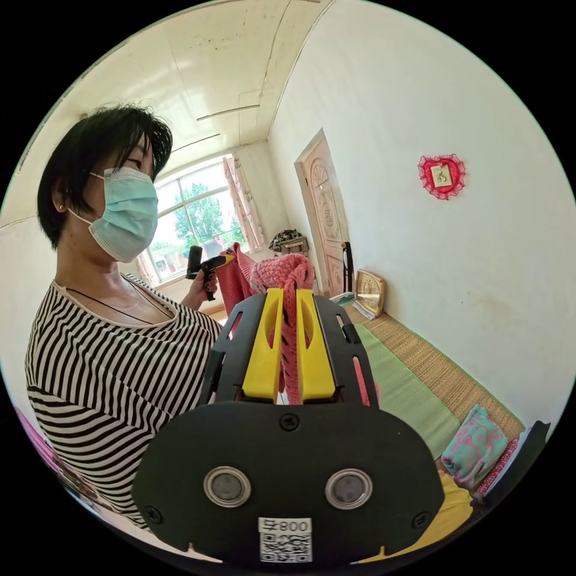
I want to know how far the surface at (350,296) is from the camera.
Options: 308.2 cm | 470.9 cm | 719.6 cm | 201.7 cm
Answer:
201.7 cm
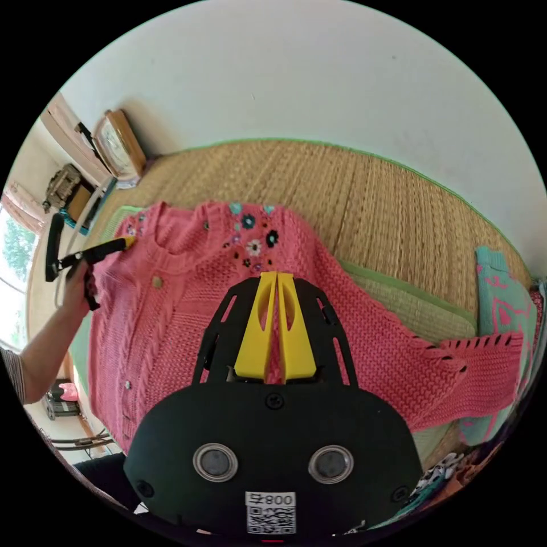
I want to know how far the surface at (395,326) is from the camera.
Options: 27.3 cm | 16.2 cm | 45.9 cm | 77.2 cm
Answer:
16.2 cm
